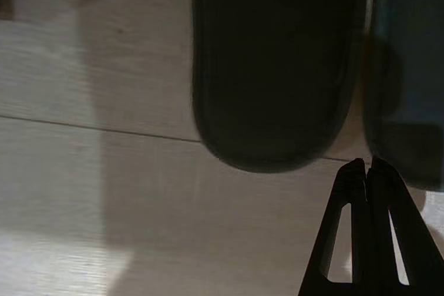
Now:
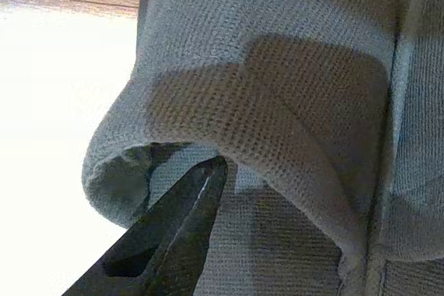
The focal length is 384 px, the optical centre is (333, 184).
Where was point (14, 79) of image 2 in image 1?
out of view
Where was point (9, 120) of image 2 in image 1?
out of view
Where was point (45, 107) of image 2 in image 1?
out of view
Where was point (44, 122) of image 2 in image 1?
out of view
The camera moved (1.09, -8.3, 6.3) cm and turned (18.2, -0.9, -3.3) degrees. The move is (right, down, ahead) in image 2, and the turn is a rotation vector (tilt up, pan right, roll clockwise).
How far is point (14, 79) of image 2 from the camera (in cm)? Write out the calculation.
In image 1: out of view, so can't triangulate
Estimated depth ≈ 16.1 cm
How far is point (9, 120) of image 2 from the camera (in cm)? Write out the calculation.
In image 1: out of view, so can't triangulate
Estimated depth ≈ 16.1 cm
